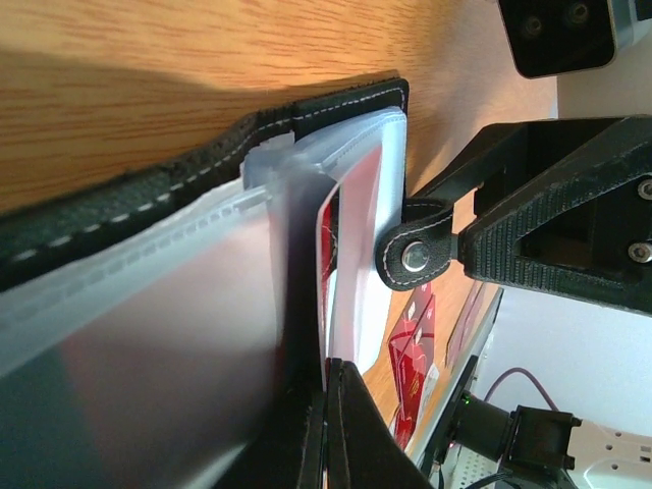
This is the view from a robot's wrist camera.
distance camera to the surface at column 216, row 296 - 0.07 metres
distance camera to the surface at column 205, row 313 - 0.07 metres
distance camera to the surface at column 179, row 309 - 0.06 metres
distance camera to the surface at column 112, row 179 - 0.05 metres
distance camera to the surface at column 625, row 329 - 0.66 metres
